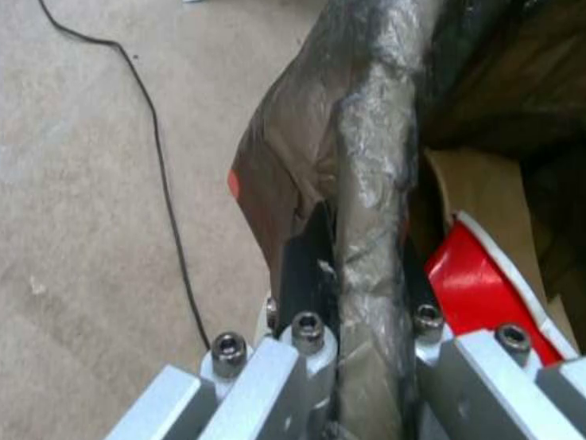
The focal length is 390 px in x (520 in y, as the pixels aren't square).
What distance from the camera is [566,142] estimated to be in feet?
0.827

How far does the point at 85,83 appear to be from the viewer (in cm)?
74.1

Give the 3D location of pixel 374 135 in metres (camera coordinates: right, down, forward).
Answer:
(0.024, -0.019, 0.116)

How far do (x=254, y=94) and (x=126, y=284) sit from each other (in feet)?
1.095

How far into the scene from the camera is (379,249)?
106 mm

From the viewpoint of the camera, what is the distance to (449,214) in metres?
0.239

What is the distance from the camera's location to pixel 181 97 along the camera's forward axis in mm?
718

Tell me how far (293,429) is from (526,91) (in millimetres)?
211

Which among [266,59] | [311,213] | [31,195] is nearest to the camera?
[311,213]

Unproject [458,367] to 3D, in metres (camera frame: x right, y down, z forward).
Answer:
(0.037, 0.025, 0.088)

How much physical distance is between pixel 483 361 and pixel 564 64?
0.187m

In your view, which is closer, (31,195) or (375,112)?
(375,112)

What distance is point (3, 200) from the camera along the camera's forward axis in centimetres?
62.0

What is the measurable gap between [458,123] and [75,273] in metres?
0.534

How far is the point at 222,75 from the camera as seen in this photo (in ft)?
2.425

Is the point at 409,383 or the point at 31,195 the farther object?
the point at 31,195

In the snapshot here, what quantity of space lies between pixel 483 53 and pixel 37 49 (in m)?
0.884

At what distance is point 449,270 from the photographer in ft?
0.728

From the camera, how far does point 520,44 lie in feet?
0.648

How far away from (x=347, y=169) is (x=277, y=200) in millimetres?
63

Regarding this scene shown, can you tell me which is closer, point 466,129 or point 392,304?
point 392,304

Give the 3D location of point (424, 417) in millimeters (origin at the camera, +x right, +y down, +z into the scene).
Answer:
(34, 39, 102)

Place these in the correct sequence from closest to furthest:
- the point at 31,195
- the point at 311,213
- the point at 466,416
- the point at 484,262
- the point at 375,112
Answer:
1. the point at 466,416
2. the point at 375,112
3. the point at 311,213
4. the point at 484,262
5. the point at 31,195
